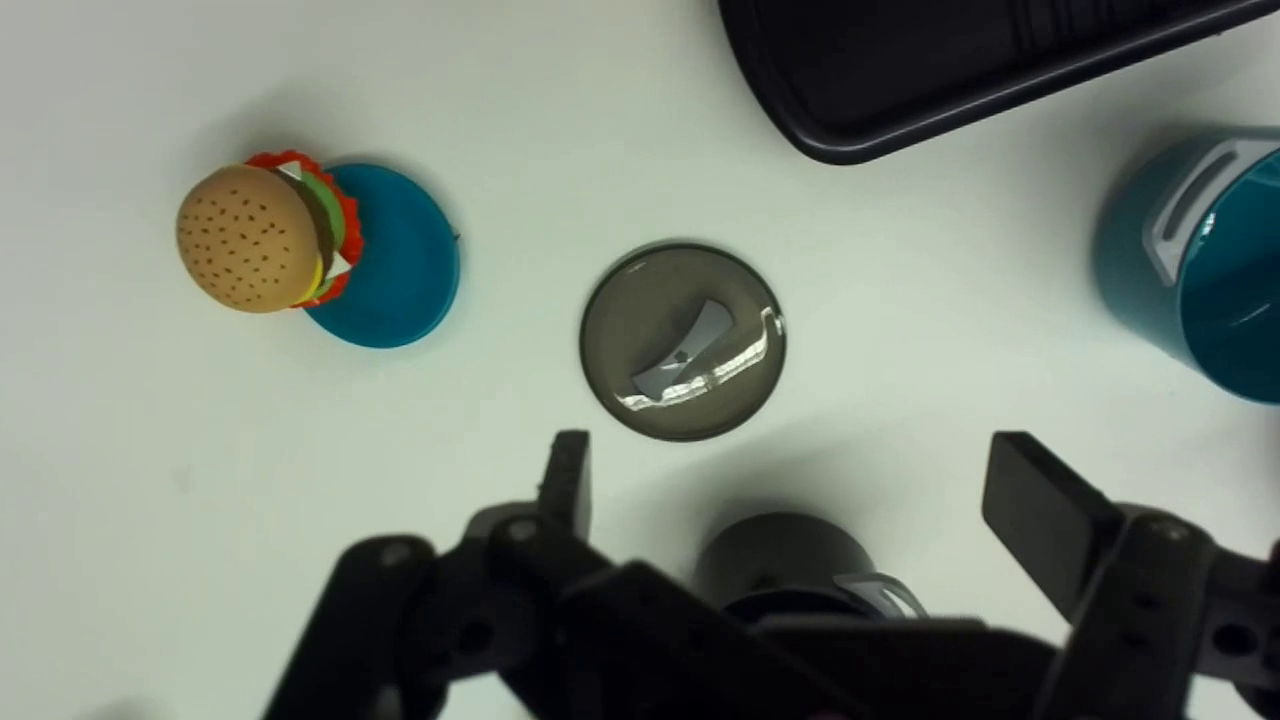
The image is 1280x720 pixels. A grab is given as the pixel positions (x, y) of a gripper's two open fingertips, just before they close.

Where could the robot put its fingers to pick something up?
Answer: [[233, 140], [316, 319]]

